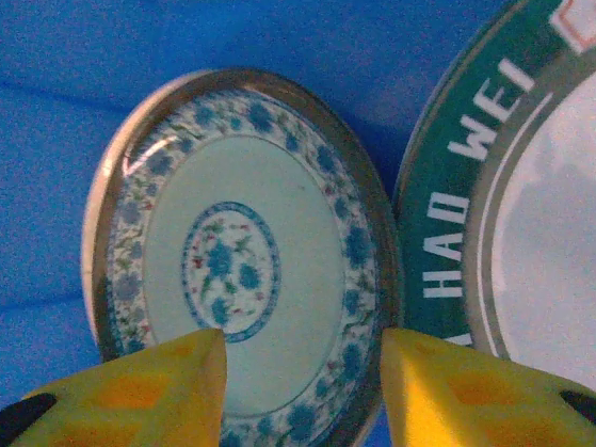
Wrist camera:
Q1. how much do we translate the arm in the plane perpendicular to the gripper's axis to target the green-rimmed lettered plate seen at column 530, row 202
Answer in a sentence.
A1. Centering the claw on the green-rimmed lettered plate seen at column 530, row 202 means moving it 0.067 m to the right and 0.016 m up.

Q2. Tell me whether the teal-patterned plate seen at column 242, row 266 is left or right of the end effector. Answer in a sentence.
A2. Relative to my fingers, the teal-patterned plate seen at column 242, row 266 is on my left.

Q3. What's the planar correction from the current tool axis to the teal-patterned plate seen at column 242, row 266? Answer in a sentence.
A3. To line the gripper up with the teal-patterned plate seen at column 242, row 266 in its own frame, it should move 0.022 m to the left and 0.020 m down.

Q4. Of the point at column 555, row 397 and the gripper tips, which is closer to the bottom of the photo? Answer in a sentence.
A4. The point at column 555, row 397 is closer to the bottom edge than the gripper tips.

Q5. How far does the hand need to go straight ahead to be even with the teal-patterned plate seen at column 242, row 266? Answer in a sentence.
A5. Along where the gripper points, the separation between its tips and the teal-patterned plate seen at column 242, row 266 is 0.060 m.

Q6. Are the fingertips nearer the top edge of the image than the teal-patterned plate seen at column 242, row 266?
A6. No.

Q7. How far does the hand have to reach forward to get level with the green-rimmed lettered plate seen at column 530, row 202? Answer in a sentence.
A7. Projected onto the approach axis, the distance from the fingertips to the green-rimmed lettered plate seen at column 530, row 202 comes to 0.041 m.

